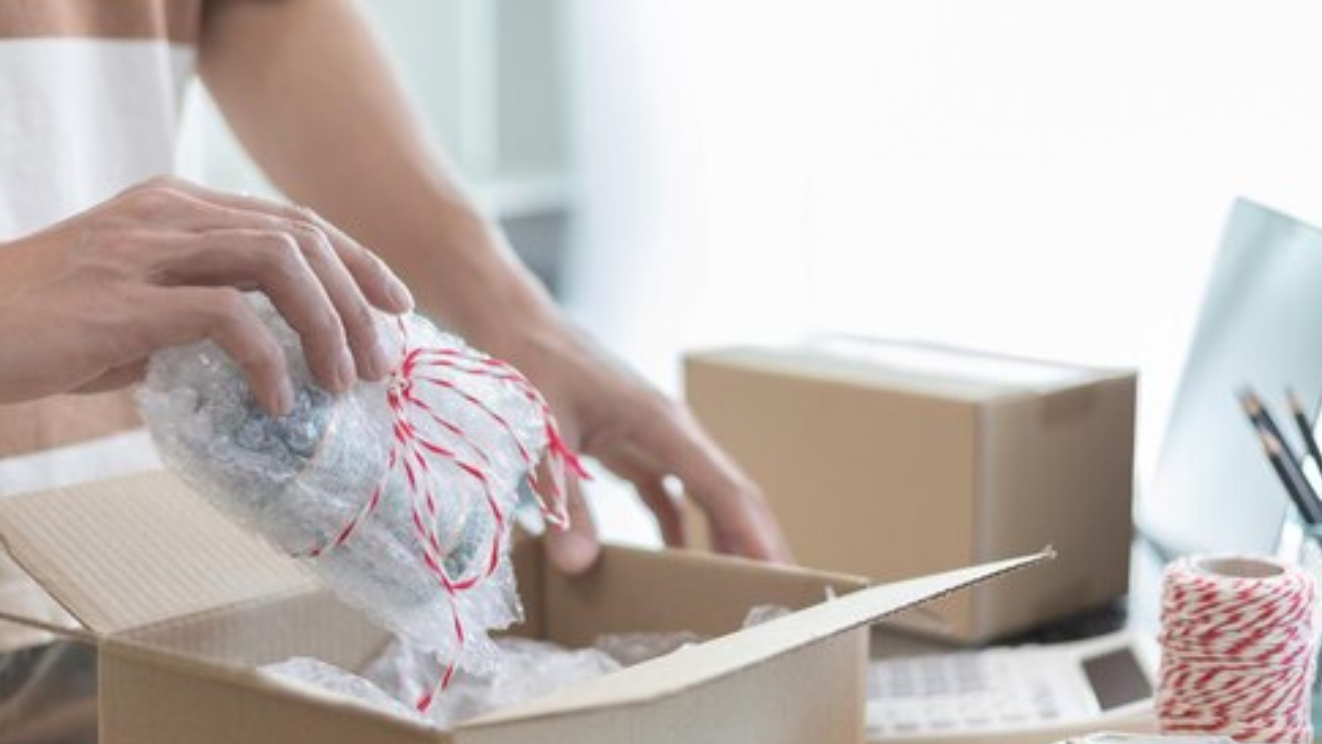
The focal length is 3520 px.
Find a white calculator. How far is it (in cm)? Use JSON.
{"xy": [1007, 699], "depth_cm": 155.6}
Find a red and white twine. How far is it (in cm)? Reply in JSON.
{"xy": [464, 459], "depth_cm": 140.5}
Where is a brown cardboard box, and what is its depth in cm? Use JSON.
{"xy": [936, 470], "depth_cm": 172.7}
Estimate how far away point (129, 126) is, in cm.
164.8
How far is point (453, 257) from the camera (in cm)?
172.0
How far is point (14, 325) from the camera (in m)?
1.303
